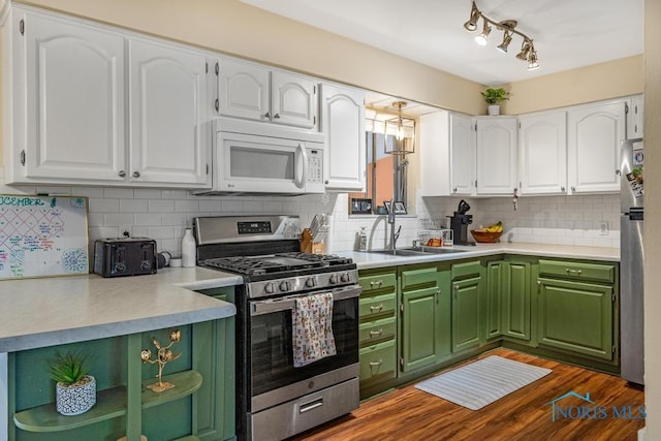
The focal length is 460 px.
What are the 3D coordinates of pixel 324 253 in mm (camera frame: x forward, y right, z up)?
(3625, -45, -262)

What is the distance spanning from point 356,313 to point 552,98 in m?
2.97

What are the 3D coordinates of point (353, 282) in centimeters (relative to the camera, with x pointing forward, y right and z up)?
(286, 15, -39)

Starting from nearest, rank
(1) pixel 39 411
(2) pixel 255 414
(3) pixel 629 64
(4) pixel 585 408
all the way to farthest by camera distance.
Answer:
(1) pixel 39 411 → (2) pixel 255 414 → (4) pixel 585 408 → (3) pixel 629 64

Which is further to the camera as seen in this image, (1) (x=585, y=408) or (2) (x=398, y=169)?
(2) (x=398, y=169)

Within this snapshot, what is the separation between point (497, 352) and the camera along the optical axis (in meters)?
4.09

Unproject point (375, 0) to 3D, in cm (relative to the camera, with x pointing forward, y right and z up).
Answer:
(287, 28, 138)

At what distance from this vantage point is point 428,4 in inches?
115

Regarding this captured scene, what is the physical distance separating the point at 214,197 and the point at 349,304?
3.72 feet

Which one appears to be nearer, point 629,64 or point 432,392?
point 432,392

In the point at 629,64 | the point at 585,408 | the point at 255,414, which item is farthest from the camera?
the point at 629,64

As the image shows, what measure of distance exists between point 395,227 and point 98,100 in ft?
8.85

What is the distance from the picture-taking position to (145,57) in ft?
8.05

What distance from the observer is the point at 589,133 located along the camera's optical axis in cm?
401

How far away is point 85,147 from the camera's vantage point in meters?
2.27

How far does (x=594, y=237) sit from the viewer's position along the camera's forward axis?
4.27 metres

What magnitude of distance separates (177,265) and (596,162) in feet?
11.6

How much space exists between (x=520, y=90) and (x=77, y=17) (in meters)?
3.92

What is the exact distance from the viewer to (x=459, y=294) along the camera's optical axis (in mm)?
3746

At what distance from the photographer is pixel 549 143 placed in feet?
14.0

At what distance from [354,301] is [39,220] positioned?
1825 mm

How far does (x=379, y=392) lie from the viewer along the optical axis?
3.18 metres

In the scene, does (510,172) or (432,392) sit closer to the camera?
(432,392)
